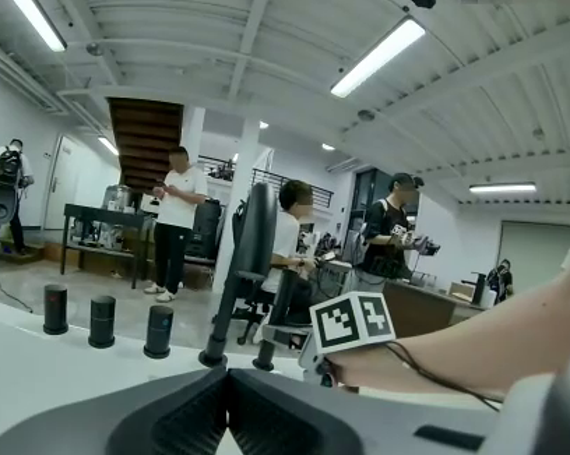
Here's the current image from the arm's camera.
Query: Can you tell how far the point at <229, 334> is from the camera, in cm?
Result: The point at <229, 334> sits about 160.2 cm away.
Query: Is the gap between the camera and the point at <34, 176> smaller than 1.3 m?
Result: no
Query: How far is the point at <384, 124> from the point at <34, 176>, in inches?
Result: Close to 240.3 in.
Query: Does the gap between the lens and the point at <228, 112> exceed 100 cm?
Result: yes
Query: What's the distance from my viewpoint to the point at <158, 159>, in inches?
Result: About 147.9 in from the camera.
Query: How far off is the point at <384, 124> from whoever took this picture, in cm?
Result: About 329.1 cm.
